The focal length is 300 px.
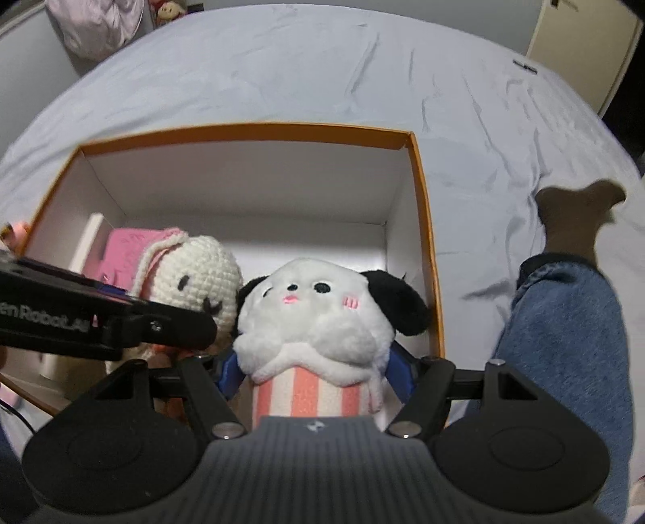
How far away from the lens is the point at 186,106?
1.112 ft

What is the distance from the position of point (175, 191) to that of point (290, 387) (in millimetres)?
191

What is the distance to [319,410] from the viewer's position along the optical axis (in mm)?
80

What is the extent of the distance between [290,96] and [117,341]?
0.372 m

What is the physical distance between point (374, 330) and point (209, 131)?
0.155 m

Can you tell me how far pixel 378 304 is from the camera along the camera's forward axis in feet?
0.331

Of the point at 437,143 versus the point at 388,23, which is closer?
the point at 437,143

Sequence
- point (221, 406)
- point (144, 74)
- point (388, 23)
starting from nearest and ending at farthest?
point (221, 406) → point (144, 74) → point (388, 23)

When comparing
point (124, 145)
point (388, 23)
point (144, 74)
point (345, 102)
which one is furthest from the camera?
point (388, 23)

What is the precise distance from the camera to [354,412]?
0.084 metres

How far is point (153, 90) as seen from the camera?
37.8 cm

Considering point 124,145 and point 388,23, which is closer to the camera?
point 124,145

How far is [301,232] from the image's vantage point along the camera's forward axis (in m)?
0.226

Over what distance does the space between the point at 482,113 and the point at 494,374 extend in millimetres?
446

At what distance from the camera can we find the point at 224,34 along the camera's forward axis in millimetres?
524

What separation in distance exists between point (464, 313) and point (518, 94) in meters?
0.556

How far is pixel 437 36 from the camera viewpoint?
1.934 feet

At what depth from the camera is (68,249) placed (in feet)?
0.561

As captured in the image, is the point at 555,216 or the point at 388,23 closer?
the point at 555,216

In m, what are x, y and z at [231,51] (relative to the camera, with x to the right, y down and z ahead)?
(-0.182, -0.440, 0.451)

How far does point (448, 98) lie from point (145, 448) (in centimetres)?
50.3

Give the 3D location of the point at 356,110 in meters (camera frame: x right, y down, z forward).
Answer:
(0.042, -0.202, 0.332)

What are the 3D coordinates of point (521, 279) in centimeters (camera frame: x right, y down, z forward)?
(17.7, 0.6, 22.4)
